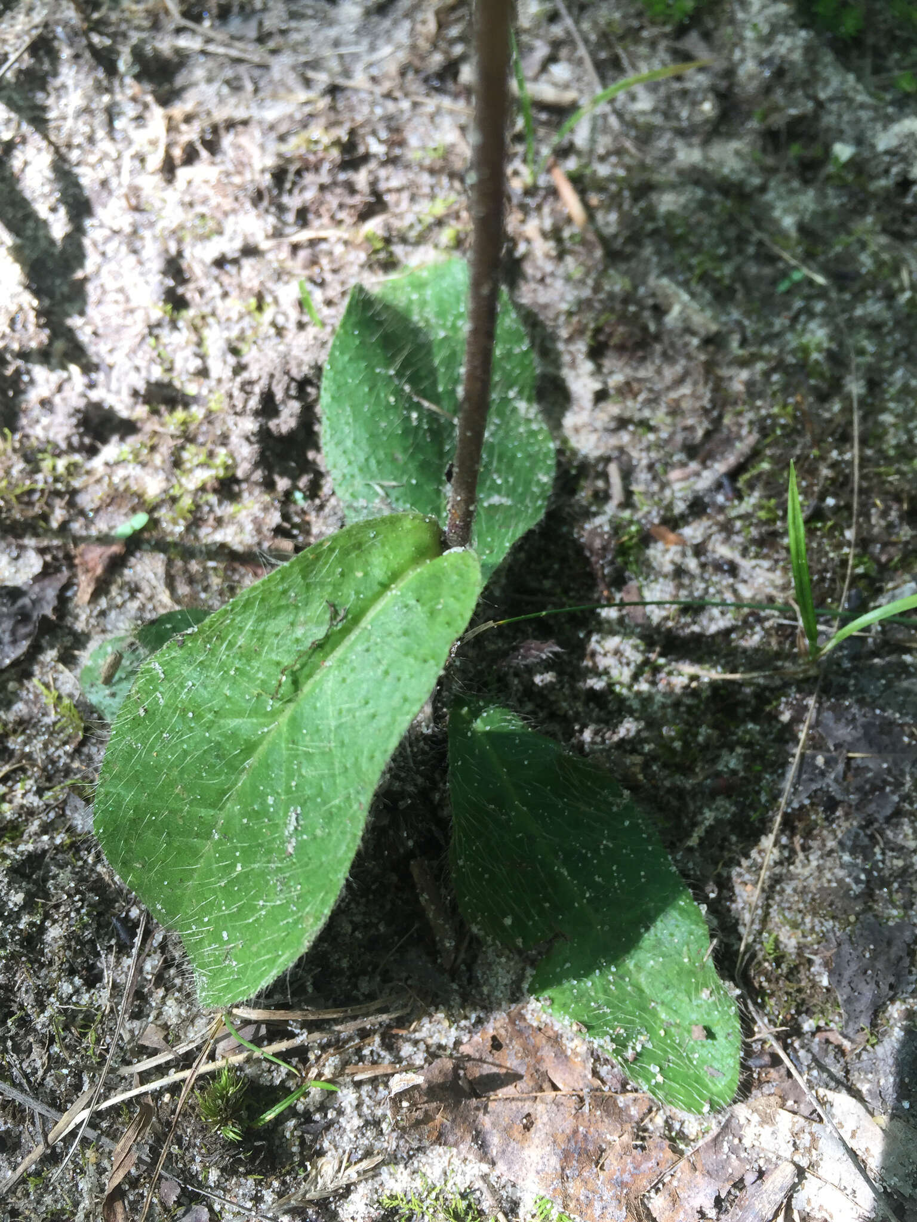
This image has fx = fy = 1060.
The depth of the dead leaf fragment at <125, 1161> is 15.8 centimetres.
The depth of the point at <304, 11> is 23.7 centimetres.
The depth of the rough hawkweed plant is 14.8 centimetres.
